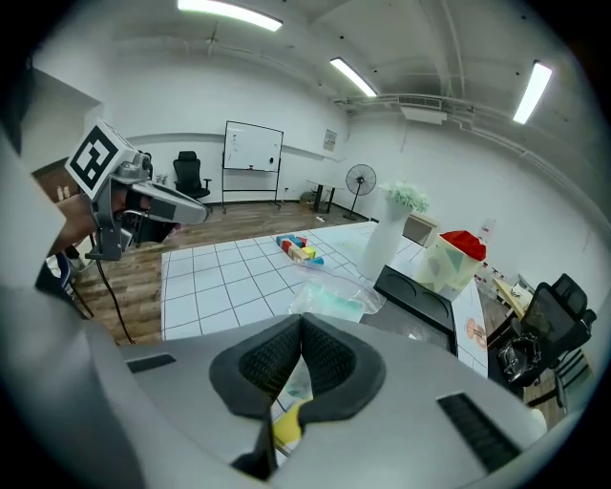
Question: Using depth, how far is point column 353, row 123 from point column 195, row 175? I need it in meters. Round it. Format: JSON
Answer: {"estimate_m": 4.5}

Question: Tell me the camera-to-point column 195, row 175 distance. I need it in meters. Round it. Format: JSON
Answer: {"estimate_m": 2.1}

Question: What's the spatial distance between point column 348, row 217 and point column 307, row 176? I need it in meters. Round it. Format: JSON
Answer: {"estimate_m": 1.6}

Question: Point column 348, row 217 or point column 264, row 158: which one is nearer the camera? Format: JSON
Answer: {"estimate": "point column 264, row 158"}

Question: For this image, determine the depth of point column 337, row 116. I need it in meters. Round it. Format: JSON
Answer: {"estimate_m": 3.3}

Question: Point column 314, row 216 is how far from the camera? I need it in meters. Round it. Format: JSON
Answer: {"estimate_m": 3.3}

